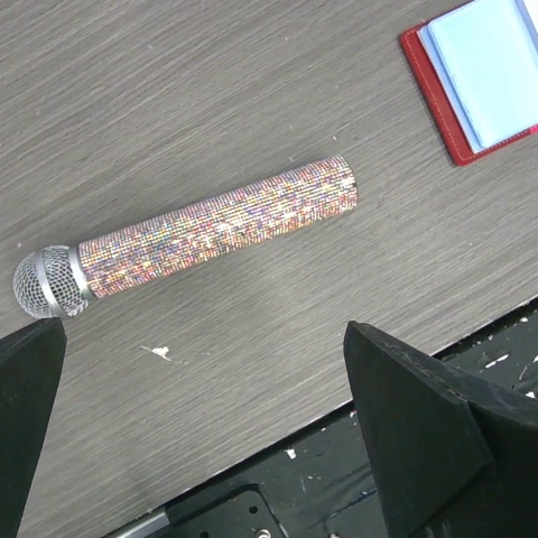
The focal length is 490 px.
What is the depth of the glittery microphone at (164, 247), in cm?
31.2
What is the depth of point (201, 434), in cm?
35.4
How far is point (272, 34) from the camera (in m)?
0.343
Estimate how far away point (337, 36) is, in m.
0.343
